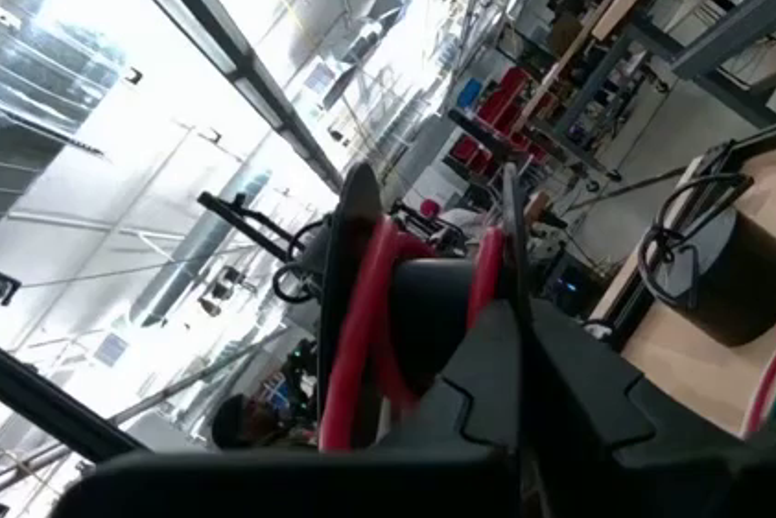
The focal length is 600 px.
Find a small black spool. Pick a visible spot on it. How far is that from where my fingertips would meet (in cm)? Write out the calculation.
Where the fingertips would meet: at (520, 329), depth ≈ 10.9 cm
Small black spool: at (728, 271), depth ≈ 48.1 cm
Forward = object depth - fingertip depth = 48.1 - 10.9 = 37.2 cm
Right of the fingertips ≈ 20.4 cm
Down from the fingertips ≈ 1.7 cm
Total distance = √(forward² + right² + down²) = √(37.2² + 20.4² + 1.7²) = 42.5 cm
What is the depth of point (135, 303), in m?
4.859
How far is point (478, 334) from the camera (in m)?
0.089
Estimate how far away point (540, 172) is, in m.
5.431
